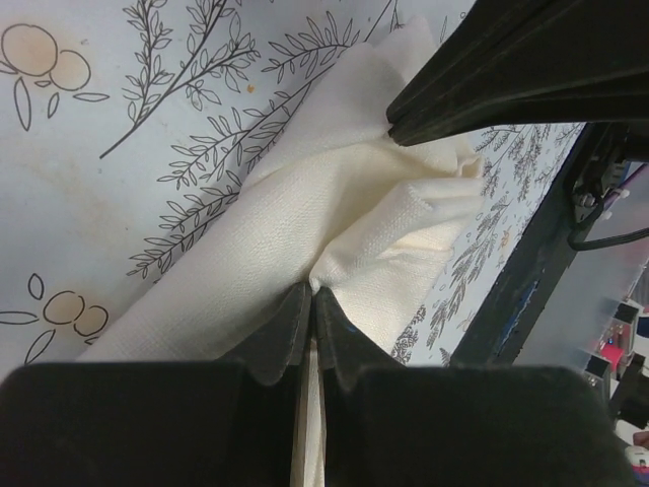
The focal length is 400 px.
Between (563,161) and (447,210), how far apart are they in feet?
0.711

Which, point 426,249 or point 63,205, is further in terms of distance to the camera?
point 426,249

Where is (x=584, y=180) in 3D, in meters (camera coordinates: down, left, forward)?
(-0.056, -0.223, 0.327)

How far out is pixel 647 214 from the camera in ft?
1.887

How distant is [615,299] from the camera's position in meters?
0.636

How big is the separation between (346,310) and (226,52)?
97 millimetres

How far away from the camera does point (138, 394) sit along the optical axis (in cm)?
3.2

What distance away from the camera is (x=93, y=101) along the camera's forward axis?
9.3 cm

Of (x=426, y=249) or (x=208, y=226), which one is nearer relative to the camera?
(x=208, y=226)

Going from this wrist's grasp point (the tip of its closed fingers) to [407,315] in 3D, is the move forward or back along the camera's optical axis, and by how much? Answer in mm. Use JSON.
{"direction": "forward", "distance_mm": 20}

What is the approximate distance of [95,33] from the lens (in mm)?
89

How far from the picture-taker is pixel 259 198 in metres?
0.116

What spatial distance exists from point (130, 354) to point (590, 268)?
0.509 meters

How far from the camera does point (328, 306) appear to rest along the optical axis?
116mm

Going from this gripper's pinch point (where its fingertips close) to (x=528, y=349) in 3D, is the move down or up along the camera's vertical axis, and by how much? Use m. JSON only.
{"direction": "down", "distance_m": 0.083}

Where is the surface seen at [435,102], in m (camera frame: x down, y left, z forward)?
(-0.036, -0.030, 0.100)

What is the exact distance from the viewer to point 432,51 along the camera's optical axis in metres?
0.151

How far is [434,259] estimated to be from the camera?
0.519 ft

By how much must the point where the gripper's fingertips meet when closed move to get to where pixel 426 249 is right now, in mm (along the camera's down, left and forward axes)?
(-17, -44, 5)

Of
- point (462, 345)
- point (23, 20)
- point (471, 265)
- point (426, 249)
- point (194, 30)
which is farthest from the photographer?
point (462, 345)

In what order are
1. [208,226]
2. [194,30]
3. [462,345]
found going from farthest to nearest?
[462,345], [208,226], [194,30]

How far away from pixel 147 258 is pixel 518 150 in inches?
8.83

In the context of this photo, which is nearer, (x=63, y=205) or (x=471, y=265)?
(x=63, y=205)

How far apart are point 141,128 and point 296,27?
0.186ft

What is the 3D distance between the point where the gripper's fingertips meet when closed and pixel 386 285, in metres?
0.029

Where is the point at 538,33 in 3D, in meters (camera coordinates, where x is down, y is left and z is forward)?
(-0.038, -0.040, 0.071)

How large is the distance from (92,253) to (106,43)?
5.1 cm
